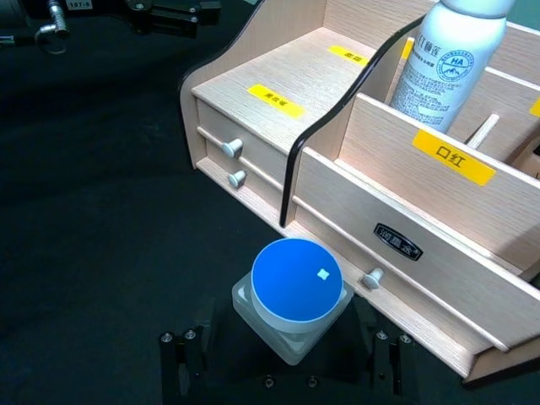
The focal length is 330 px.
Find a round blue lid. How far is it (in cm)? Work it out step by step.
Position in the image: (297, 280)
Edges: (251, 280), (342, 280)
Size in pixels = 342 − 251 = 91 px
Physical size ≈ 5.2 cm
Depth = focal length × physical size / size in pixels = 330 × 5.2 / 91 = 18.9 cm
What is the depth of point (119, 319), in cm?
22.6
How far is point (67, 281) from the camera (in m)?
0.241
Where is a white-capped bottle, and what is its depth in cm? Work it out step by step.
Position in the image: (461, 31)
Edges: (416, 35), (484, 69)
Size in pixels = √((484 − 416)² + (69 − 35)²) = 76 px
Physical size ≈ 4.2 cm
Depth = focal length × physical size / size in pixels = 330 × 4.2 / 76 = 18.2 cm
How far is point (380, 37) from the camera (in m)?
0.305
